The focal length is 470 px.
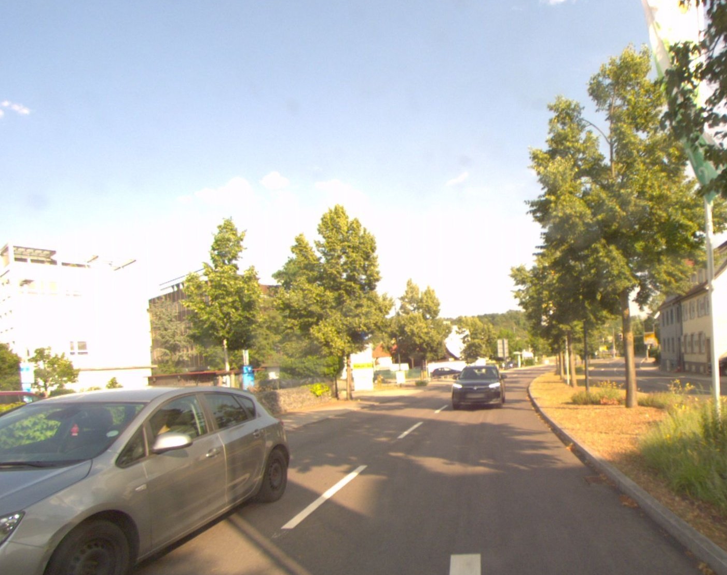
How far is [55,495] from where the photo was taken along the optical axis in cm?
344

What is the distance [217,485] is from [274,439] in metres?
1.31

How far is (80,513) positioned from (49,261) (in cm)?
7753

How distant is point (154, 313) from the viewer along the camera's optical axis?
74626 millimetres

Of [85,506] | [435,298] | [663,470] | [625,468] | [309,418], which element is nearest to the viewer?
[85,506]

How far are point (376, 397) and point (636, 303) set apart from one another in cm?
1597

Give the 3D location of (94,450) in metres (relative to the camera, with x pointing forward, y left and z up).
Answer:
(5.00, 2.48, -1.57)

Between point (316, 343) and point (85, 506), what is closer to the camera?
point (85, 506)

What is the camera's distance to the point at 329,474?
25.3 ft

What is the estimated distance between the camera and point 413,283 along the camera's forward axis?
133ft

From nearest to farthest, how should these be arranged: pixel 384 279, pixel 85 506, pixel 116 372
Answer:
1. pixel 85 506
2. pixel 384 279
3. pixel 116 372

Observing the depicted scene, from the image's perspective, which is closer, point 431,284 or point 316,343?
point 316,343

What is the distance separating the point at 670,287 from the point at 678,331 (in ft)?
120

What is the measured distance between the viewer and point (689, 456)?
512cm

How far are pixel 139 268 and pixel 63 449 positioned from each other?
7276cm

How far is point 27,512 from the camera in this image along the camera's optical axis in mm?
3270

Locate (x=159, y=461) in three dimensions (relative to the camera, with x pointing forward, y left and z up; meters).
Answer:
(4.00, 1.56, -1.38)

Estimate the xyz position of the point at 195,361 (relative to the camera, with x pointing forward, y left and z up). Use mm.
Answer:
(77257, 24056, -11440)

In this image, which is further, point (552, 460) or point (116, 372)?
point (116, 372)

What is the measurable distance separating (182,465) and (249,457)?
127 cm

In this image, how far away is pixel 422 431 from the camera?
1207 cm

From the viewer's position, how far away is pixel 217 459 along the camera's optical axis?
4.72 metres

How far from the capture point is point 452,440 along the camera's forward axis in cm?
1035
